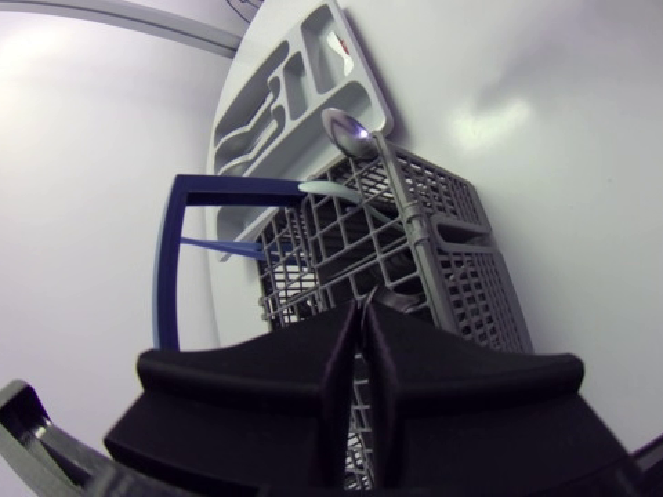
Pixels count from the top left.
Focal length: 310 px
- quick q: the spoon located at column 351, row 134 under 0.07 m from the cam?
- no
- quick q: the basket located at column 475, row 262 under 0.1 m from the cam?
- no
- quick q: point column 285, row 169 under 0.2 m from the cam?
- no
